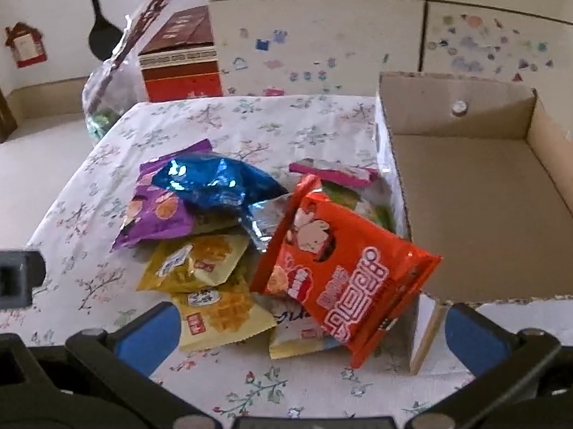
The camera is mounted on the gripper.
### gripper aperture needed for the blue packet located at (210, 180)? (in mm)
about 41 mm

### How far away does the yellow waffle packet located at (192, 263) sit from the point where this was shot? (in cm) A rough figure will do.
about 30 cm

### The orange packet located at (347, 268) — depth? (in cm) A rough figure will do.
about 25 cm

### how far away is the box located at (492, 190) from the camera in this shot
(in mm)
about 381 mm

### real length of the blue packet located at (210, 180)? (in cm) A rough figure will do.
about 9 cm

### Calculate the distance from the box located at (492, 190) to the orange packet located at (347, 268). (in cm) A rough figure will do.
about 22 cm

